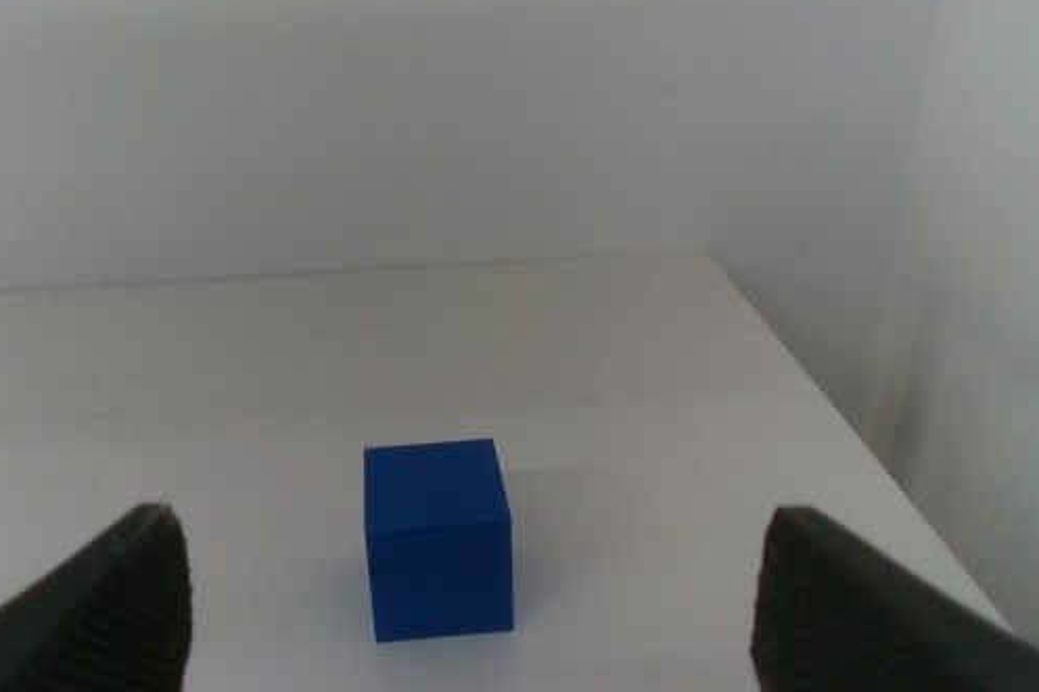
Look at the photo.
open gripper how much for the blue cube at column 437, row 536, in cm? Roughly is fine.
About 5 cm.
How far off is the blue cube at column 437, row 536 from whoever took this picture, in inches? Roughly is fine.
About 12 in.
